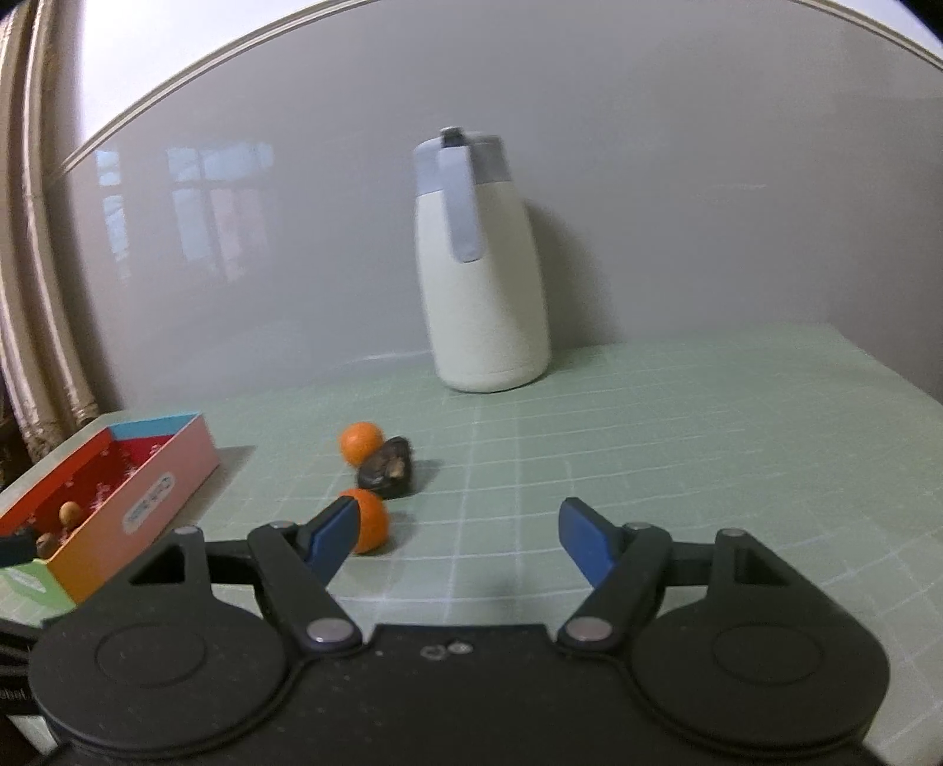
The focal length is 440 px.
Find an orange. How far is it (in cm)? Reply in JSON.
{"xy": [375, 522], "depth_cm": 25.0}
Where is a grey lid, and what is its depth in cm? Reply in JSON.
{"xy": [489, 166], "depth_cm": 37.8}
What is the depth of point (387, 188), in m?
0.502
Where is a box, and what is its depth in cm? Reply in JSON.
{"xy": [171, 451], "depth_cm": 32.7}
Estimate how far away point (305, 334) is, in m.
0.595
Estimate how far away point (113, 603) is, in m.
0.050
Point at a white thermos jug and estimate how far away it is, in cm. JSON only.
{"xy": [508, 309], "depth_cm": 42.0}
